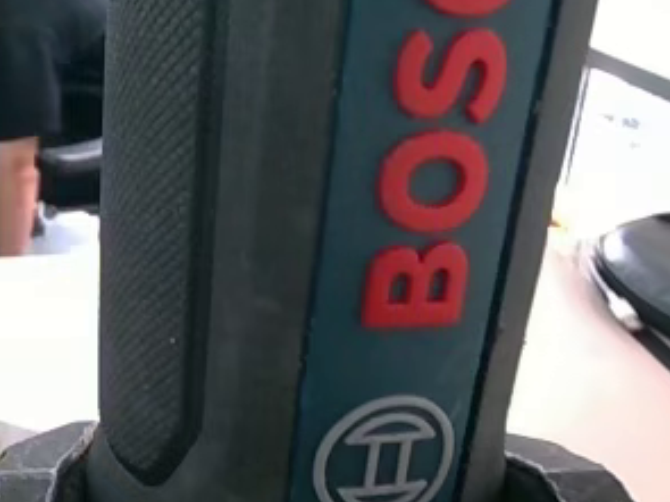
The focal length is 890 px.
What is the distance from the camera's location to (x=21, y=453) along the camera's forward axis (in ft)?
0.26

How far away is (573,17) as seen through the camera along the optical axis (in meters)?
0.06

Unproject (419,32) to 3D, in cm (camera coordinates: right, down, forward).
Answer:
(0.5, -1.4, 5.9)

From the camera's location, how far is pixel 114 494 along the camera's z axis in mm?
71

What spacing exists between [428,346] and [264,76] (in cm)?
2.2

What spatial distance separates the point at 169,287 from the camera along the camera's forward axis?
0.06 metres

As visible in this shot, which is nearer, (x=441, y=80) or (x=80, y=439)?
(x=441, y=80)

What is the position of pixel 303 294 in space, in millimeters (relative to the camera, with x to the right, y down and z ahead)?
(-2, 3, 60)

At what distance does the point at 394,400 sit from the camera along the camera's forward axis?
65mm

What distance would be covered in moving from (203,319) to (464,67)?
0.95 inches

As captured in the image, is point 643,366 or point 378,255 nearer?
point 378,255

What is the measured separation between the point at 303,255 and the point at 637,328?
0.62 m

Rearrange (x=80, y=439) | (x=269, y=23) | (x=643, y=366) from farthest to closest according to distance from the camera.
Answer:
(x=643, y=366)
(x=80, y=439)
(x=269, y=23)

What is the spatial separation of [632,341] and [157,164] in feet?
2.02

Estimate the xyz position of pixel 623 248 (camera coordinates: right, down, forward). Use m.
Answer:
(0.211, 0.000, 0.693)

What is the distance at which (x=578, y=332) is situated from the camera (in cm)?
64.0

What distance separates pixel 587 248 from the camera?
74.6 cm

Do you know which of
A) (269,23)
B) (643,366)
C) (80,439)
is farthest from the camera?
(643,366)

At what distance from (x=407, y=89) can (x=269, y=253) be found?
1.4 cm

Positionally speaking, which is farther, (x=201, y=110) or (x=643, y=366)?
(x=643, y=366)

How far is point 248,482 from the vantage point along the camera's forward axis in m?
0.06

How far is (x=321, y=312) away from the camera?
0.06 m
